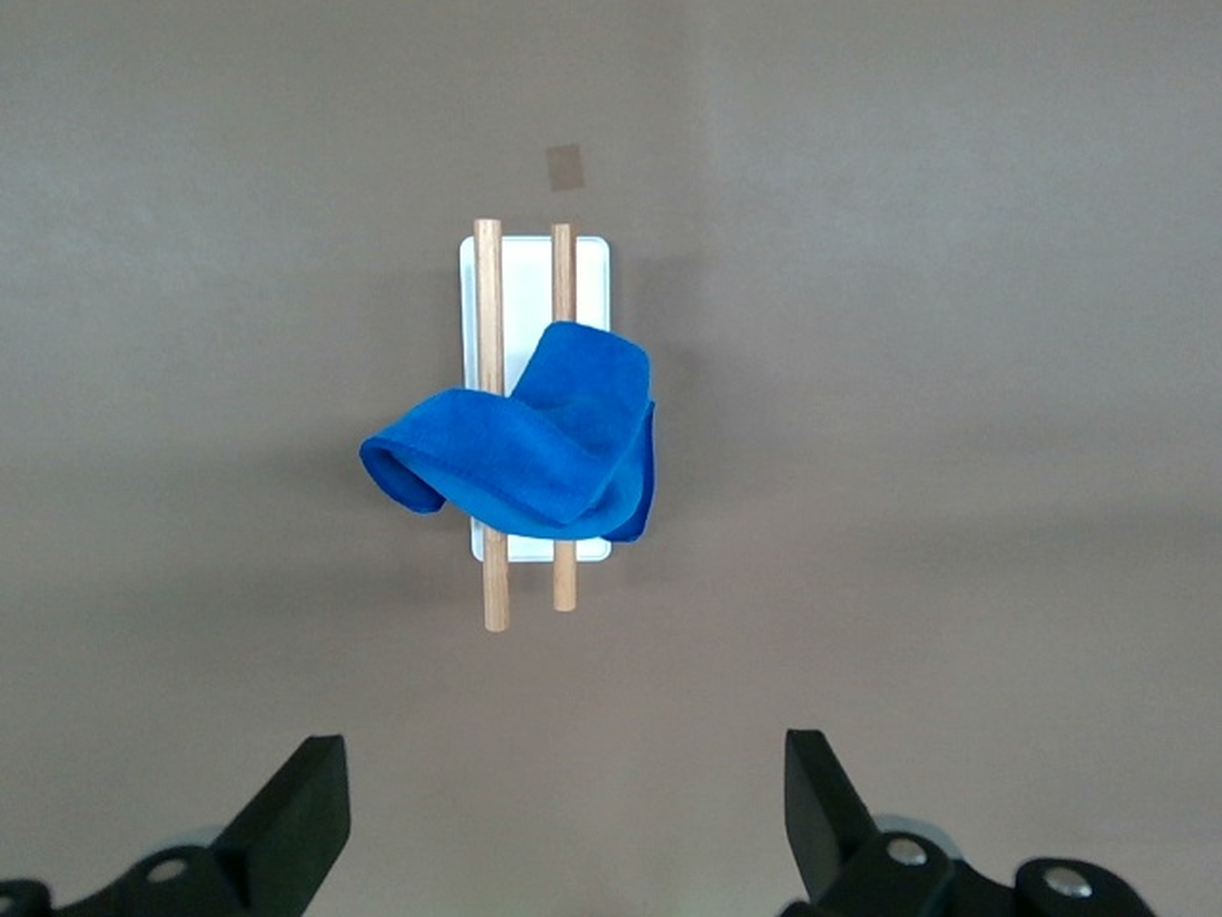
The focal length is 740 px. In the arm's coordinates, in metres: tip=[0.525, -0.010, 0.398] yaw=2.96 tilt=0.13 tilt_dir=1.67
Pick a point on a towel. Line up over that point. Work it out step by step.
Towel: pixel (526, 455)
Where the gripper would land: (580, 493)
Error right in the image ≈ -0.027 m
Error up in the image ≈ 0.022 m
Image right, in the arm's axes = (cos(yaw), sin(yaw)) = (cos(2.96), sin(2.96)) = (-0.984, 0.181)
Image up, in the arm's axes = (-sin(yaw), cos(yaw)) = (-0.181, -0.984)
Move = error right × image right + error up × image up = -0.027 × (-0.984, 0.181) + 0.022 × (-0.181, -0.984) = (0.023, -0.027) m
Goal = tip + move = (0.525, -0.010) + (0.023, -0.027) = (0.548, -0.037) m
Distance to move = √(0.023² + (-0.027)²) = 0.035 m
Already lined up (within 0.02 m)? 0.035 ≥ 0.02, so no
